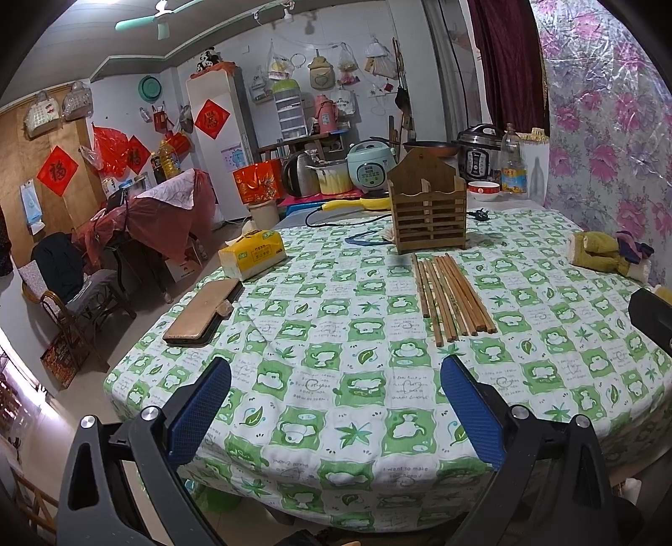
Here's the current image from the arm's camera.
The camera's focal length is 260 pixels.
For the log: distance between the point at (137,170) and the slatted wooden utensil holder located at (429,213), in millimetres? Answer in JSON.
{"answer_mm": 2809}
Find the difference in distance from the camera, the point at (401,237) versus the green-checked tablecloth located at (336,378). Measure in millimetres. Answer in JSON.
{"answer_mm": 227}
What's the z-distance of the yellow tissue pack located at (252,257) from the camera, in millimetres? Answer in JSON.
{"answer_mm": 486}
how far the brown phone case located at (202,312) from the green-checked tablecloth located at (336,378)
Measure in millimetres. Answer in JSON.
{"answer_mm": 248}
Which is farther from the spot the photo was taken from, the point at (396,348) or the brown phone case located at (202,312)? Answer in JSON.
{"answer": "brown phone case located at (202,312)"}
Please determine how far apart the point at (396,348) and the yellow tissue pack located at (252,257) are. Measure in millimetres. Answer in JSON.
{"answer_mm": 338}
